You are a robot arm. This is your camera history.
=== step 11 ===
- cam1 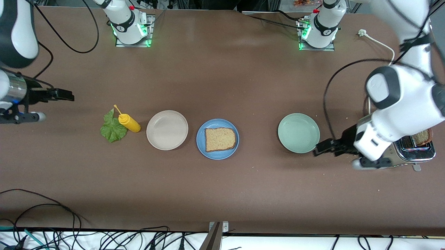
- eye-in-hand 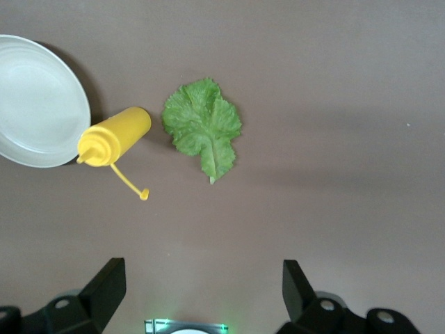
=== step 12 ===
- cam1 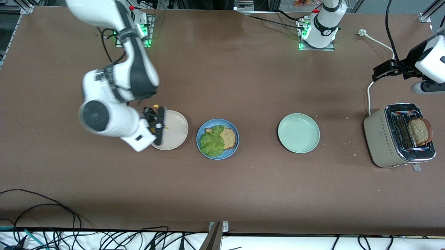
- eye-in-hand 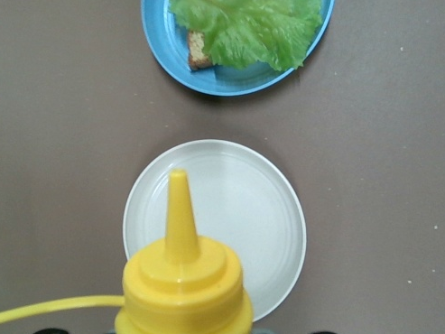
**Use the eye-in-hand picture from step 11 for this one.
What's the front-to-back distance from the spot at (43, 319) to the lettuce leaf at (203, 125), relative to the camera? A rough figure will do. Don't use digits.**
thirty-two centimetres

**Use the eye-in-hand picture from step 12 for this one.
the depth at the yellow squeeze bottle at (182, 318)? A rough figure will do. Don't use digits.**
nine centimetres

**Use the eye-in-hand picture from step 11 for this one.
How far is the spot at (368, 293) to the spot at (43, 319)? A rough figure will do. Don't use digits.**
sixty-three centimetres

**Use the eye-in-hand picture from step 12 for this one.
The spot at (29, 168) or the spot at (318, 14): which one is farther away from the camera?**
the spot at (29, 168)

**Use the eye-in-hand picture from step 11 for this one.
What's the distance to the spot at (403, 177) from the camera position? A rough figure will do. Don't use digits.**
forty-six centimetres

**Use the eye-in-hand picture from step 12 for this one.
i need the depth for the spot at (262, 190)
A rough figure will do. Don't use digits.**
thirty-six centimetres

